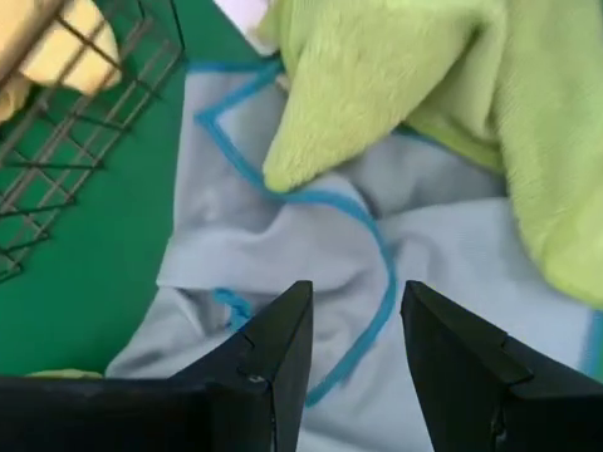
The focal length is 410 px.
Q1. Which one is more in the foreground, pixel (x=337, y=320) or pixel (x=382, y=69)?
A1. pixel (x=382, y=69)

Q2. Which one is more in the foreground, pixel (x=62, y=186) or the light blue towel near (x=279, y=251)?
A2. the light blue towel near (x=279, y=251)

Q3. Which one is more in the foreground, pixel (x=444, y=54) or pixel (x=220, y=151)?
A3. pixel (x=444, y=54)

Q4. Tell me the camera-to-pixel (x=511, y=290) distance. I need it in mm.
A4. 223 mm

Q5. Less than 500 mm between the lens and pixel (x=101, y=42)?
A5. yes

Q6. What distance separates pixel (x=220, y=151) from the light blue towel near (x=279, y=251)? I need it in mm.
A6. 69 mm

